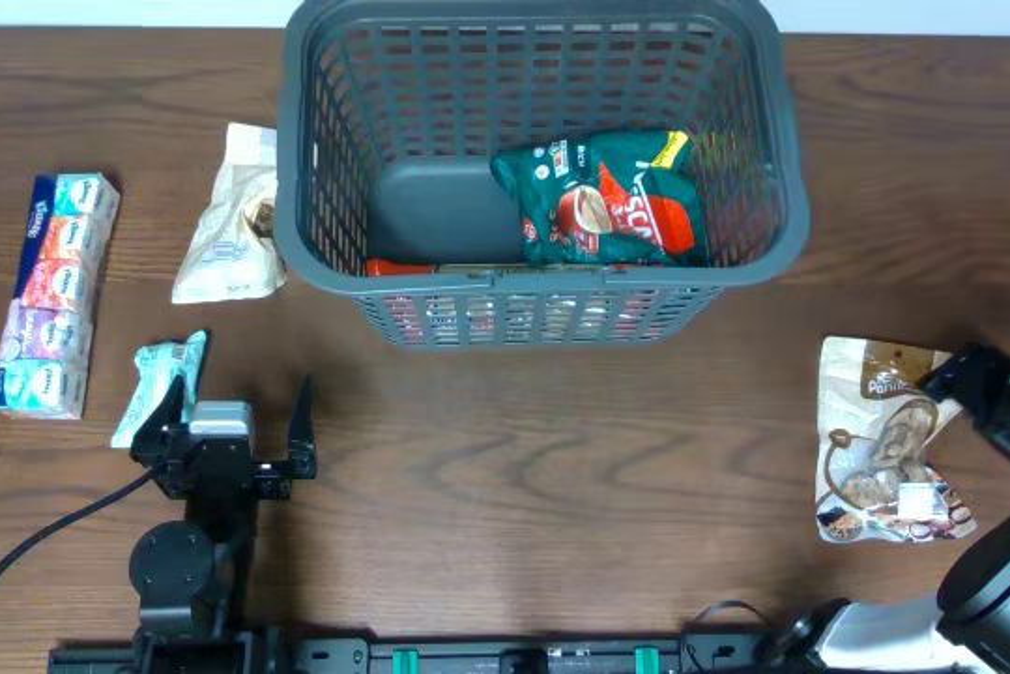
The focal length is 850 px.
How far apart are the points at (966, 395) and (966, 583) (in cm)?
34.8
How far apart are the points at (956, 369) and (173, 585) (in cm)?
70.3
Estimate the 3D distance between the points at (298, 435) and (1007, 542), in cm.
50.5
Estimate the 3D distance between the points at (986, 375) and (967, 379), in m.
0.018
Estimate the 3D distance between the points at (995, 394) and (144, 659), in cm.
73.9
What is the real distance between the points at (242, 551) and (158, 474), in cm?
9.0
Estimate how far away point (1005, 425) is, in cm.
76.1
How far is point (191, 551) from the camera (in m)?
0.584
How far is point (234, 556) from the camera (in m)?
0.661
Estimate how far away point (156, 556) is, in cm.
58.2
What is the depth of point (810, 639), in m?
0.702
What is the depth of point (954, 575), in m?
0.506
